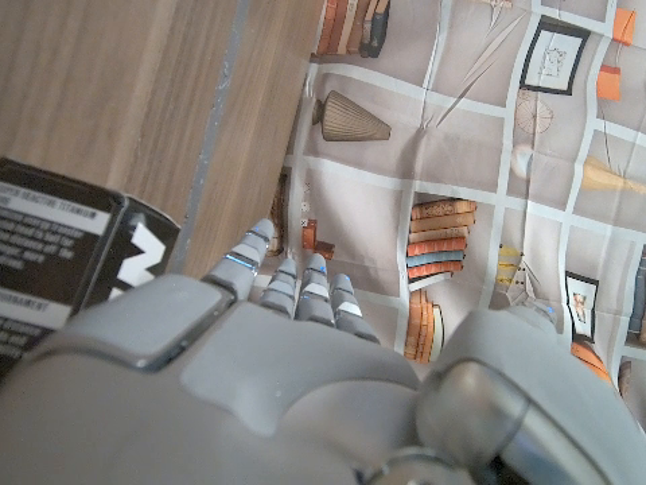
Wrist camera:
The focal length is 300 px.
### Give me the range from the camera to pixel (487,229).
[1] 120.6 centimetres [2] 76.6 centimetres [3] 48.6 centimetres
[3]

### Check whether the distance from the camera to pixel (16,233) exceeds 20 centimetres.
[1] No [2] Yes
[1]

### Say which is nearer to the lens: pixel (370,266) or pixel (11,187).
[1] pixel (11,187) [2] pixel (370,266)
[1]

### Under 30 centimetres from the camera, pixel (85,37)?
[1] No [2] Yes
[2]

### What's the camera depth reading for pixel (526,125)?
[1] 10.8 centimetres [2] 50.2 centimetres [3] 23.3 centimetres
[2]

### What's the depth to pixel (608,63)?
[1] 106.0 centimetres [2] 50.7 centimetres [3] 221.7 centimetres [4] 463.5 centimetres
[2]

